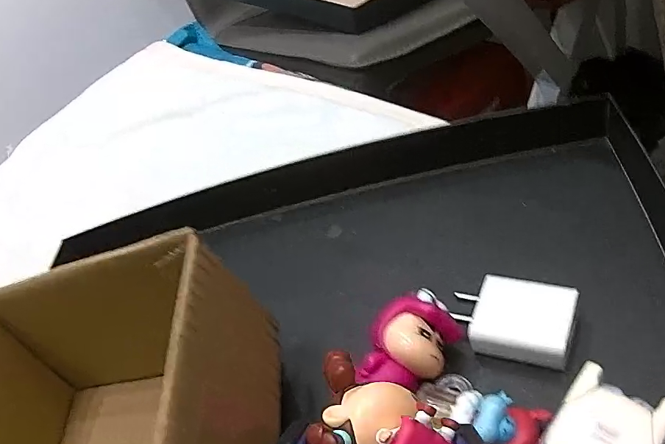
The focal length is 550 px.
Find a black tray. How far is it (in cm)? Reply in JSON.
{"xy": [557, 194], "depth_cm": 29.7}
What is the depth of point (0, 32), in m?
1.096
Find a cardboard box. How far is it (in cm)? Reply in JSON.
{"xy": [140, 356], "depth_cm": 26.6}
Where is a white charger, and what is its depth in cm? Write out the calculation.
Position in the image: (521, 319)
Opposite edges: (473, 312), (573, 330)
Span in the image = √((573 − 473)² + (330 − 312)²) = 102 px
Real span ≈ 4.6 cm
Depth = focal length × real span / span in the image = 550 × 4.6 / 102 = 24.8 cm
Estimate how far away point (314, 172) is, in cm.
32.9
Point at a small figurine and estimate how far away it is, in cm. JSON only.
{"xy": [602, 433], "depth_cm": 17.8}
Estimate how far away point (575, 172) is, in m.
0.302
